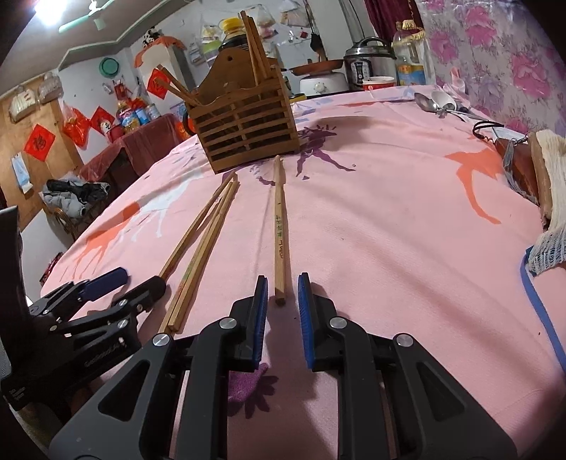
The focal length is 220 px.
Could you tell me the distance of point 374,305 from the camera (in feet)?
0.331

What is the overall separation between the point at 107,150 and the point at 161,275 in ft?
6.247

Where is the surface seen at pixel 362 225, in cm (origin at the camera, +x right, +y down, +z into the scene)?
(5.7, 0.0, 14.9)

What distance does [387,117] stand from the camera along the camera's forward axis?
337 mm

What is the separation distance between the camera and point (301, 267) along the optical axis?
0.137m

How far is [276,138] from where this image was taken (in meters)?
0.300

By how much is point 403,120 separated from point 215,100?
0.310 metres

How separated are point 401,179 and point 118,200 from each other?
63.2 centimetres

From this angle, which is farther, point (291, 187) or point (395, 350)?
point (291, 187)

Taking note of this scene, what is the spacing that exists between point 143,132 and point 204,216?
1909mm

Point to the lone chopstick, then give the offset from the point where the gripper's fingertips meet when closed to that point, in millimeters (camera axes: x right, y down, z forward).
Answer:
(279, 226), offset (-4, -36, 44)

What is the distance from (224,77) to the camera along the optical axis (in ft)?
0.937

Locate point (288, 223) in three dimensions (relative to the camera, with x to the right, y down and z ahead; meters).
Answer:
(0.004, -0.002, 0.178)

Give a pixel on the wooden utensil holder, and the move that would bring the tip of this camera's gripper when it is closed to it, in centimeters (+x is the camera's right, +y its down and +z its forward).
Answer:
(244,130), offset (-5.7, -17.5, 16.3)

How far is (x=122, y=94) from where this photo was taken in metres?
1.983

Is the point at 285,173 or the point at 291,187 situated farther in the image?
the point at 285,173

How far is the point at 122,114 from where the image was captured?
1347mm

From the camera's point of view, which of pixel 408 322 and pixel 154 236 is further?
pixel 154 236

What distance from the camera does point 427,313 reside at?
0.085 m
